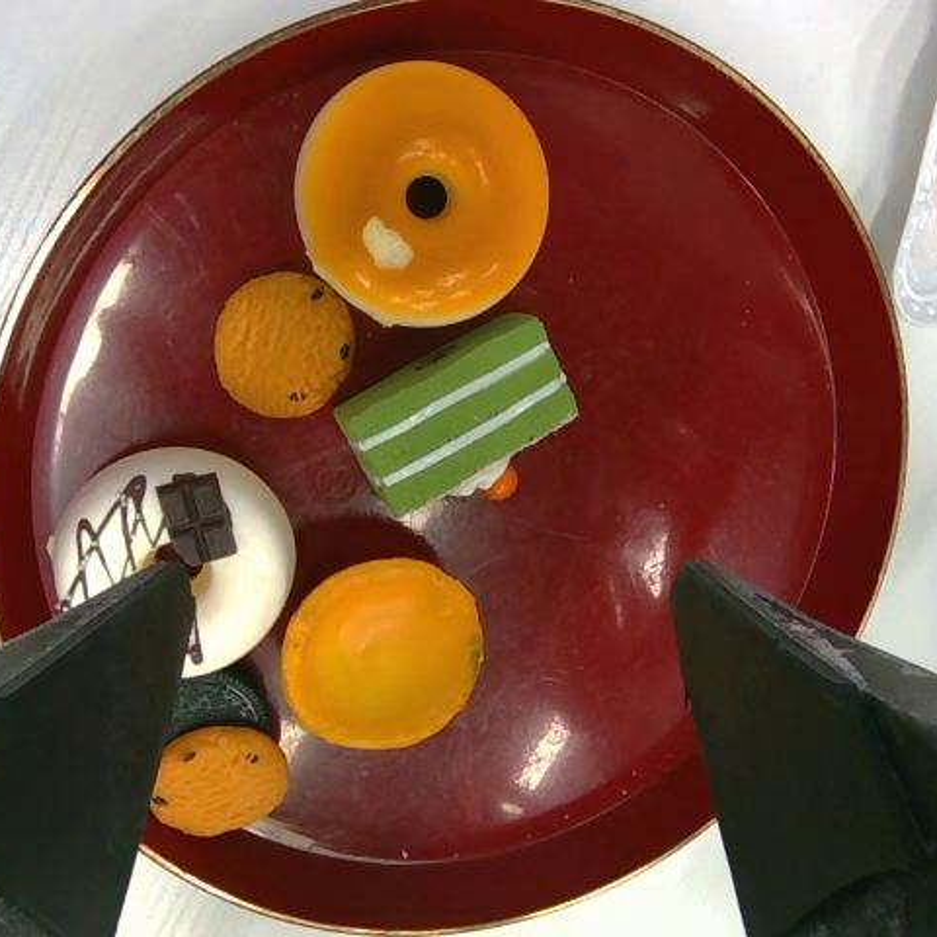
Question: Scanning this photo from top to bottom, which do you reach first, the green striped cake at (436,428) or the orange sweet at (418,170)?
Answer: the orange sweet

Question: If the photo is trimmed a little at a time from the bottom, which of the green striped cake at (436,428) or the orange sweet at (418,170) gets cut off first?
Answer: the green striped cake

